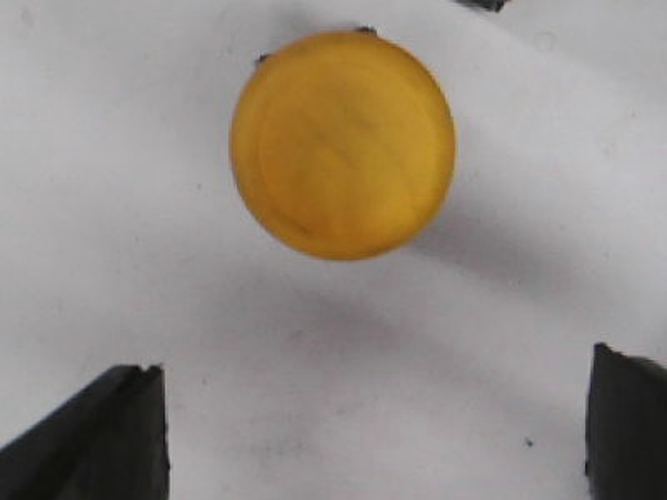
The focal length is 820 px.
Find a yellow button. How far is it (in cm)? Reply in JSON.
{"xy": [342, 120], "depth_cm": 13.6}
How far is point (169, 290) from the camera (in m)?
0.215
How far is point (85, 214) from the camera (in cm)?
20.9
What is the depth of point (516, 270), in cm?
22.0
